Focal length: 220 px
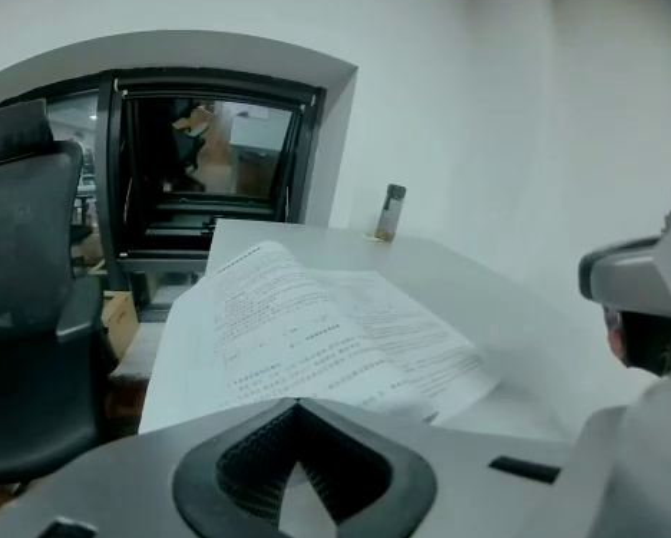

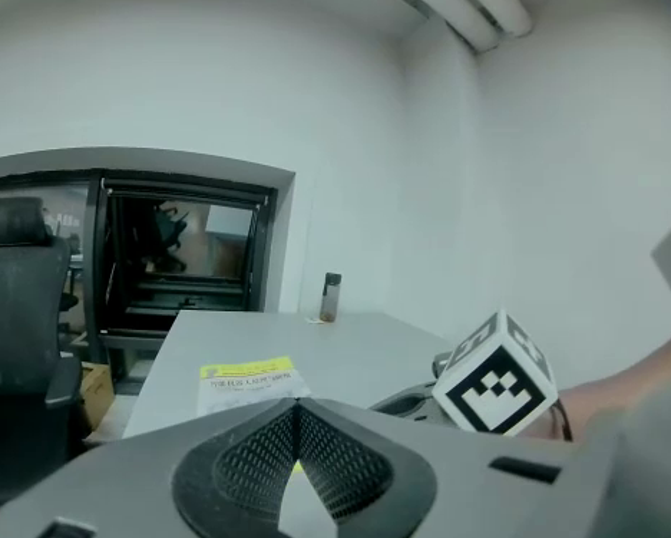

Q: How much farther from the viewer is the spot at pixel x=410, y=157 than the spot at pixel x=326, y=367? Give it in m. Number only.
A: 0.700
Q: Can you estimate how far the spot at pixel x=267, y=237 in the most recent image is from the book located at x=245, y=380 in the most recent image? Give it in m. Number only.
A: 0.891
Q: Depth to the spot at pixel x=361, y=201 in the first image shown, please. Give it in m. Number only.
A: 0.866
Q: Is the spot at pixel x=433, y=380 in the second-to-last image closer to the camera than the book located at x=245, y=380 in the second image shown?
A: Yep.
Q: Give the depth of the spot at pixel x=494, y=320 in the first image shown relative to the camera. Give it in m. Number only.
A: 0.332
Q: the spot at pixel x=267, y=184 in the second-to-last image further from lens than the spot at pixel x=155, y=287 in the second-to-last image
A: Yep.
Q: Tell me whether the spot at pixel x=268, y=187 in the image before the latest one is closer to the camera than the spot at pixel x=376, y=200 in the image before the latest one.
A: Nope.
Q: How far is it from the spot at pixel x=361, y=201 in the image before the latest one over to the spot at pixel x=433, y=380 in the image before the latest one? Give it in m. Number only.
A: 0.785
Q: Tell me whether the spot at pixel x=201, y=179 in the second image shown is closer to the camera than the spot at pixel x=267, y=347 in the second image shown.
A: Nope.
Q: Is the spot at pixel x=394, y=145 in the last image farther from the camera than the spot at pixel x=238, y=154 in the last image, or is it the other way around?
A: spot at pixel x=394, y=145 in the last image
